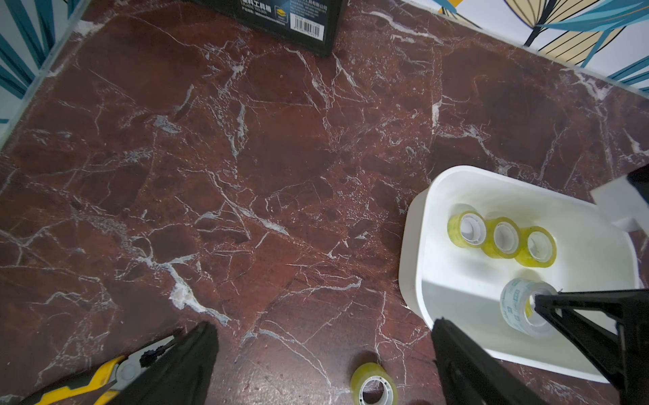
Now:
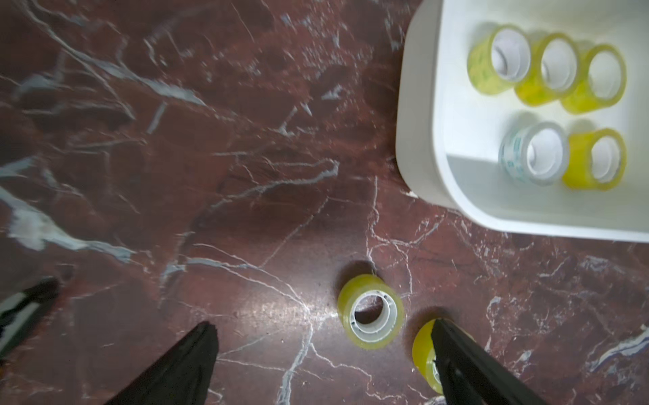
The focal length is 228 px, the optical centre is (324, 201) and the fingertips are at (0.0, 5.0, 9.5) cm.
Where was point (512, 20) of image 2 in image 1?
[474, 206]
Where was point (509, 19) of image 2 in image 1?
[473, 205]
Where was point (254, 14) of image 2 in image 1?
[323, 189]
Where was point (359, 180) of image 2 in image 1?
[374, 292]
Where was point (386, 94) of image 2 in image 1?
[395, 239]
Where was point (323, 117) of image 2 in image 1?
[355, 249]
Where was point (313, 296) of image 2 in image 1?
[334, 373]
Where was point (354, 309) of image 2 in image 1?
[362, 389]
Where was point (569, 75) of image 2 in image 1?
[513, 244]
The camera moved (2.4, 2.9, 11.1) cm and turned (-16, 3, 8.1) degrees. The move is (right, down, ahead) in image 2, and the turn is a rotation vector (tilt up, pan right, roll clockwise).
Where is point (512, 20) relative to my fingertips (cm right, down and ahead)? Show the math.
In image 1: (474, 206)
Lens distortion: small, but non-square pixels can throw off triangulation
Depth by eye ~ 18.1 cm
Right of the camera ~ 15.0 cm
Down from the camera ~ -13.5 cm
Offset = (right, down, depth) - fingertips = (15.0, -13.5, 18.1) - (0.0, 5.0, 9.5) = (15.0, -18.5, 8.6) cm
If I closed now, would that point be between the fingertips? no
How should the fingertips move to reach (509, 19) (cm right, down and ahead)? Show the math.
In image 1: (473, 205)
Lens distortion: small, but non-square pixels can throw off triangulation
Depth by eye ~ 18.0 cm
Right of the camera ~ 14.7 cm
Down from the camera ~ -13.5 cm
Offset = (right, down, depth) - fingertips = (14.7, -13.5, 18.0) - (0.0, 5.0, 9.5) = (14.7, -18.5, 8.5) cm
If I closed now, would that point be between the fingertips? no
